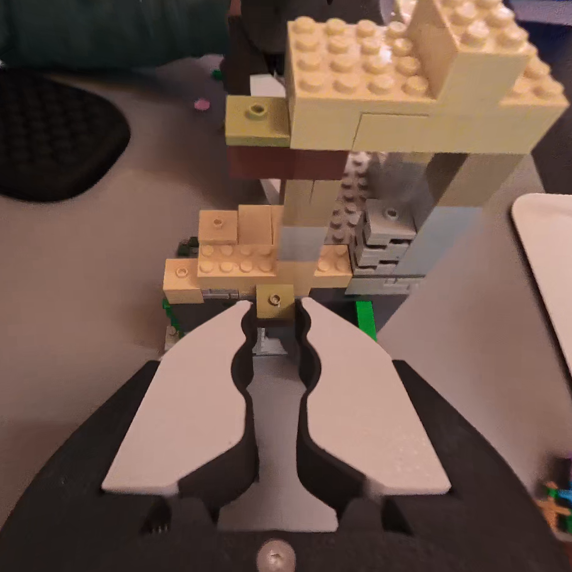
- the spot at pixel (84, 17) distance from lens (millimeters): 304
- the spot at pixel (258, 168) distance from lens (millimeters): 99
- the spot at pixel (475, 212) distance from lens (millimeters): 115
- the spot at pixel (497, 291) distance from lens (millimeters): 263
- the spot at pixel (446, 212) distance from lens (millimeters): 115
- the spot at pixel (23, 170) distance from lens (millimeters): 267
